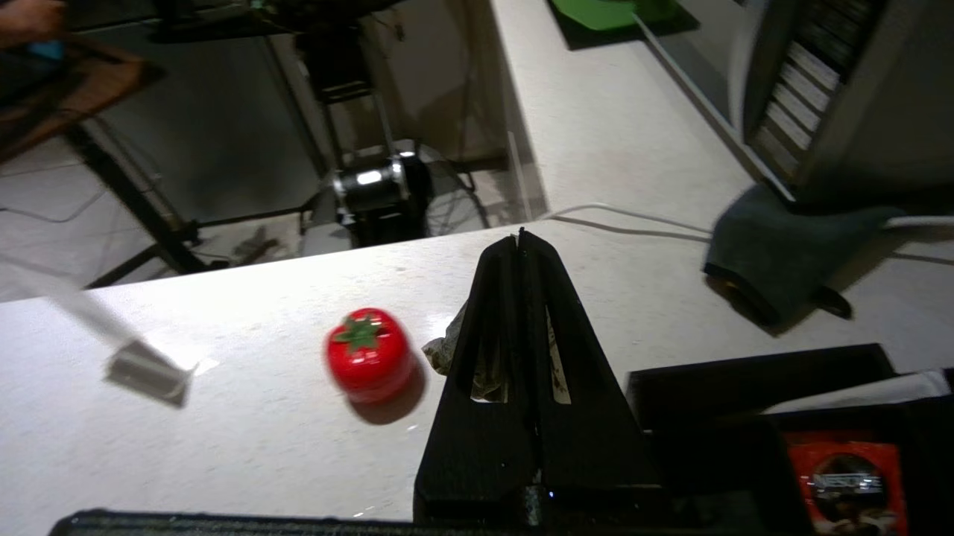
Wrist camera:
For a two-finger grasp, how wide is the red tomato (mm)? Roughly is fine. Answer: 68
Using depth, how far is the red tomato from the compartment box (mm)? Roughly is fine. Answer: 282
